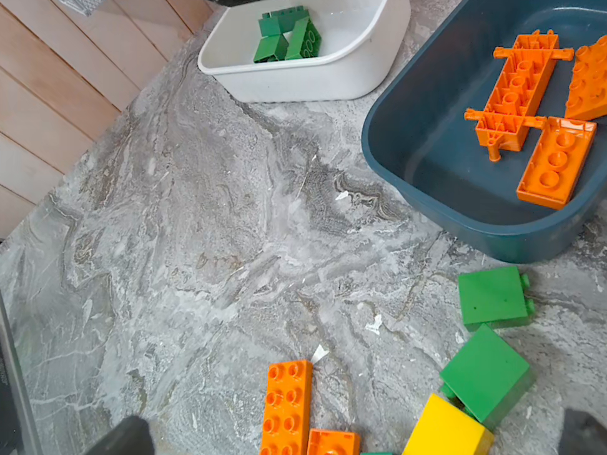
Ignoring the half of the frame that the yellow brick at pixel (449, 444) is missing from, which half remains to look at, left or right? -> right
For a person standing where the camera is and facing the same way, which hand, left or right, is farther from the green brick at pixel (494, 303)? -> left
